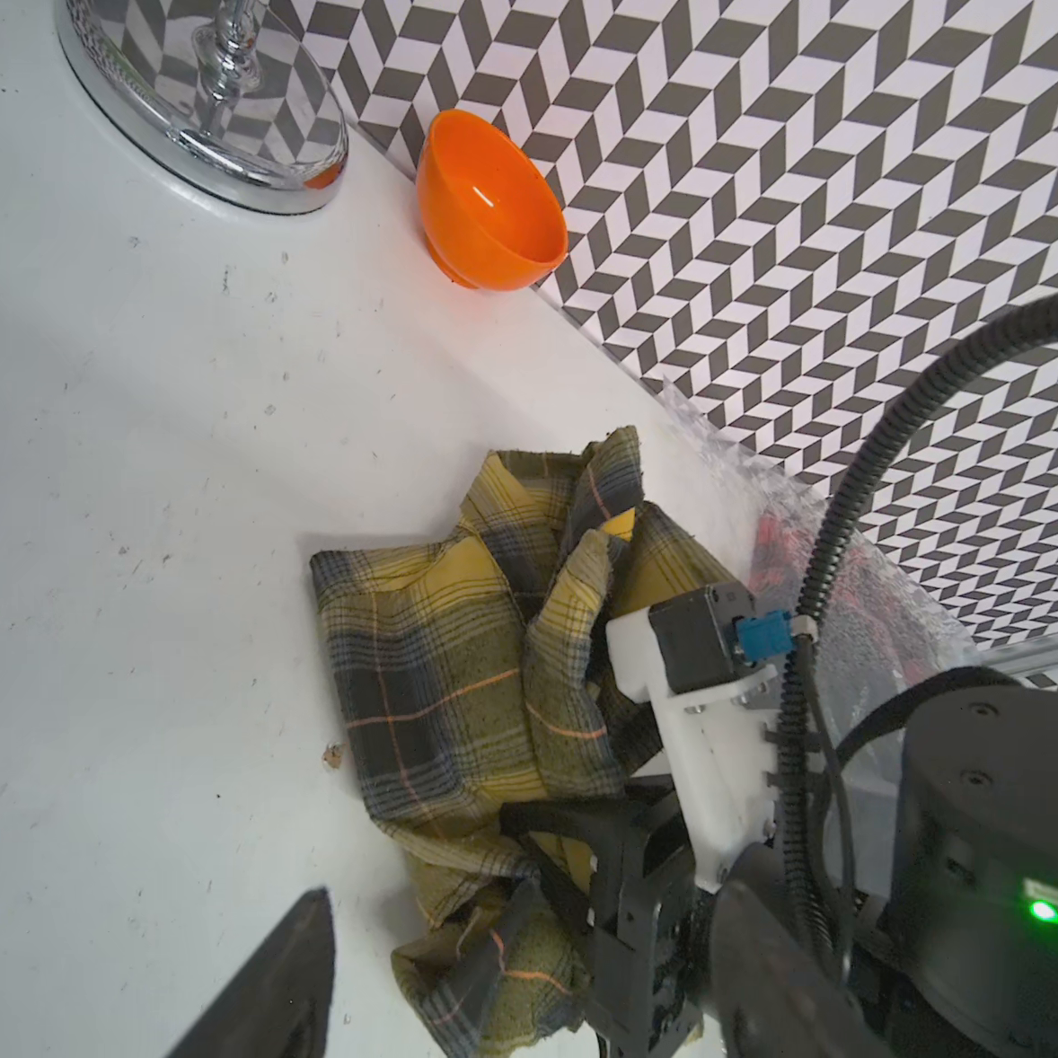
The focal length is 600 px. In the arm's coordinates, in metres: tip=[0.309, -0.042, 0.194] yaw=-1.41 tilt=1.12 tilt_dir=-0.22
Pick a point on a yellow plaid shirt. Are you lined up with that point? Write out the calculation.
Yellow plaid shirt: pixel (448, 688)
Where the gripper would land if it went straight down: (170, 896)
Error right in the picture ≈ 0.089 m
Error up in the picture ≈ 0.077 m
Picture right, in the arm's axes = (cos(yaw), sin(yaw)) = (cos(-1.41), sin(-1.41)) = (0.160, -0.987)
Picture up, in the arm's axes = (-sin(yaw), cos(yaw)) = (0.987, 0.160)
Move = error right × picture right + error up × picture up = 0.089 × (0.160, -0.987) + 0.077 × (0.987, 0.160) = (0.090, -0.076) m
New position = tip + move = (0.309, -0.042) + (0.090, -0.076) = (0.399, -0.118) m
Distance to move = √(0.090² + (-0.076)²) = 0.118 m
Lined up (within 0.02 m)? 0.118 ≥ 0.02, so no
